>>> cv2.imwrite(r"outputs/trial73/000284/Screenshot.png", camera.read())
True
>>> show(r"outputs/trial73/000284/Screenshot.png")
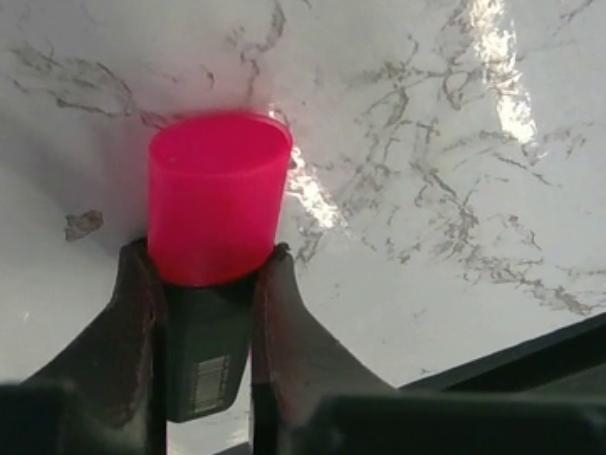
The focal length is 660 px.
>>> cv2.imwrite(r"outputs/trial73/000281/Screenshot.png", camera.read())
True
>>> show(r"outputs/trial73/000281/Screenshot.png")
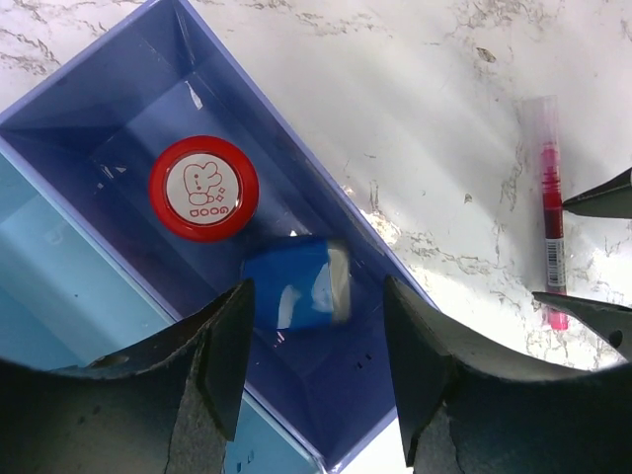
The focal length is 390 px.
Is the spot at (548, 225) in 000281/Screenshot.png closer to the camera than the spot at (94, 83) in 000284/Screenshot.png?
no
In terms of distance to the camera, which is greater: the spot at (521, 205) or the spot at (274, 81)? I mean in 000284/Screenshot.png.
the spot at (521, 205)
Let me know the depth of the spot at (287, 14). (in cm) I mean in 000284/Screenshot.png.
around 11 centimeters
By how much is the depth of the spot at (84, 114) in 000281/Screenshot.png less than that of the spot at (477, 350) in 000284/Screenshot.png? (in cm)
8 centimeters
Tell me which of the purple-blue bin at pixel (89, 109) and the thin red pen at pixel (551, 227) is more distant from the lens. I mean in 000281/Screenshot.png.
the thin red pen
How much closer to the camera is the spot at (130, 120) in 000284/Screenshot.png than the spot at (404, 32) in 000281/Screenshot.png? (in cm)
9 centimeters
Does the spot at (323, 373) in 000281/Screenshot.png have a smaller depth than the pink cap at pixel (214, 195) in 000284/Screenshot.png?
no
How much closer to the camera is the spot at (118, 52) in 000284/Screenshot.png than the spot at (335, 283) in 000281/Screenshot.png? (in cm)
7 centimeters
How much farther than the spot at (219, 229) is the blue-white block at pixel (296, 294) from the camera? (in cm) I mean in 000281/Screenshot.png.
around 5 centimeters
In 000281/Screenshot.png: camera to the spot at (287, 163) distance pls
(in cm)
around 18 centimeters
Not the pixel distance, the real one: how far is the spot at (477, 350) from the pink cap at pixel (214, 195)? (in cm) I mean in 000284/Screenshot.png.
around 15 centimeters
